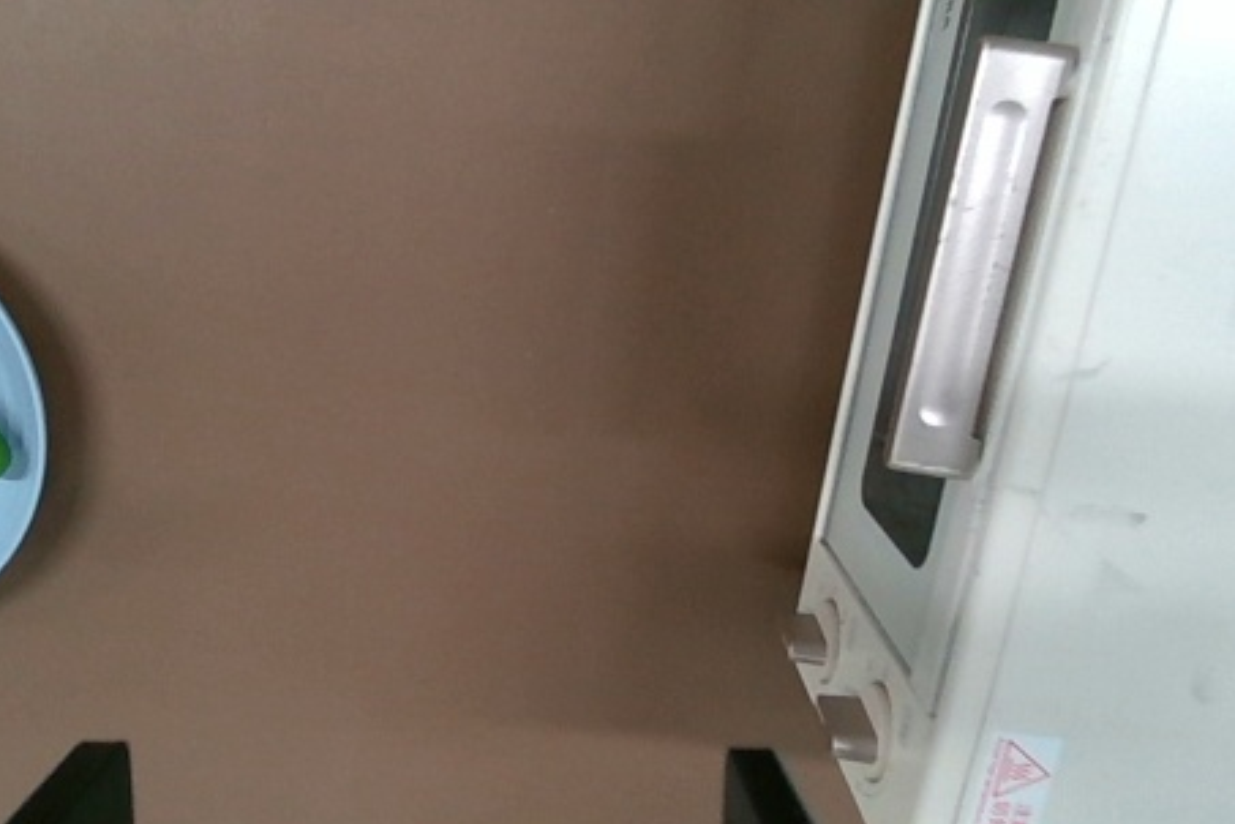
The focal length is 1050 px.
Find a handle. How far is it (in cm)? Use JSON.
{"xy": [1020, 77], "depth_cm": 30.3}
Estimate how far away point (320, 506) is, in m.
0.541
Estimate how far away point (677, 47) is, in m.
0.486
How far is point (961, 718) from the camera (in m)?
0.335
